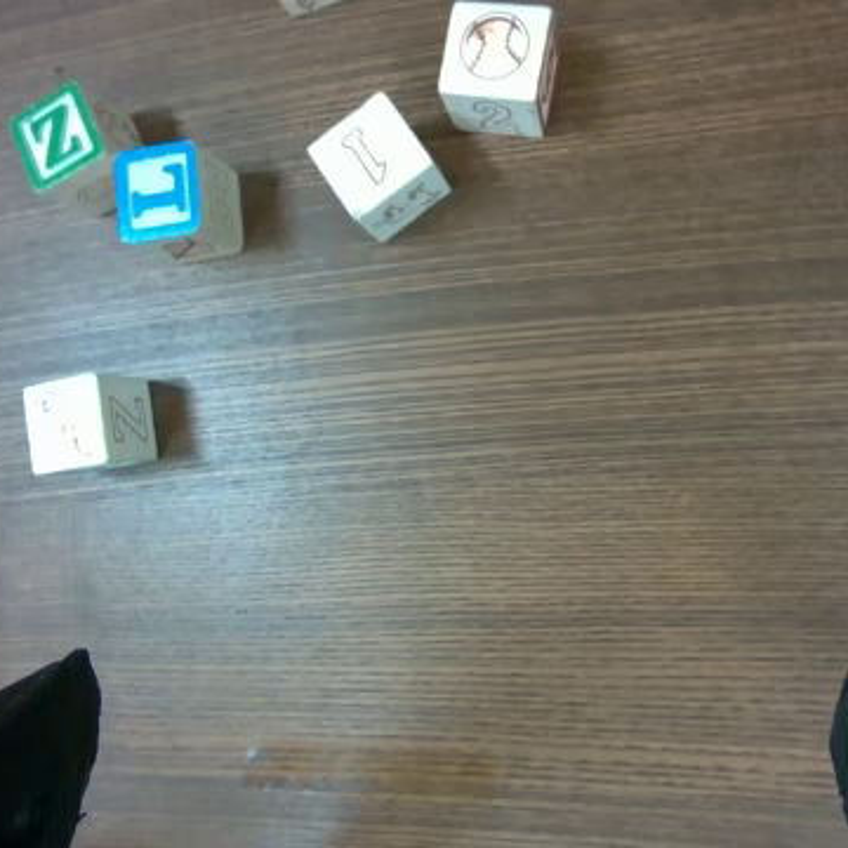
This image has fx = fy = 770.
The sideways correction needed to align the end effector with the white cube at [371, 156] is 3 cm left.
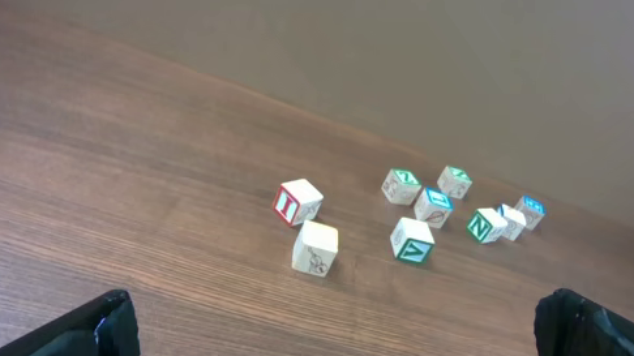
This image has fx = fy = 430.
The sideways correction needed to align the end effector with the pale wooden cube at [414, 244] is 7 cm right.
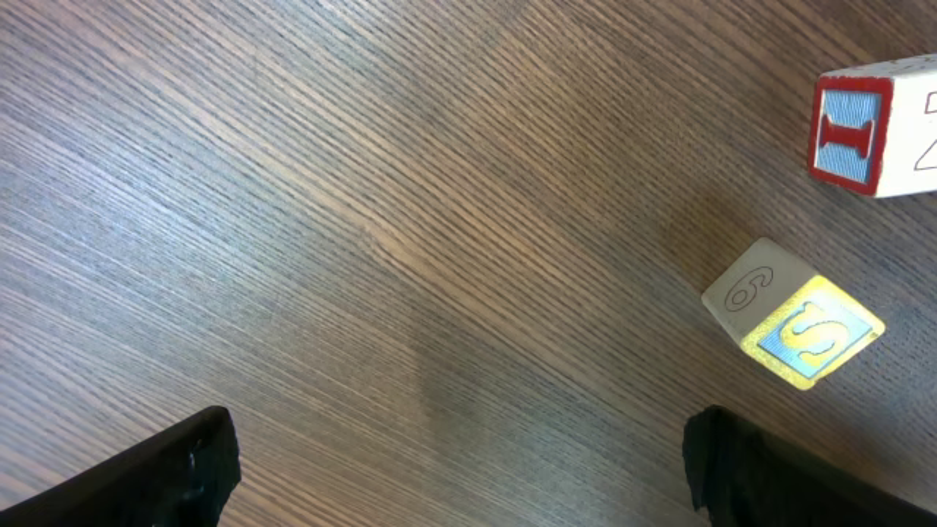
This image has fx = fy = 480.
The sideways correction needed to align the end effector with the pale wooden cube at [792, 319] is 9 cm right.
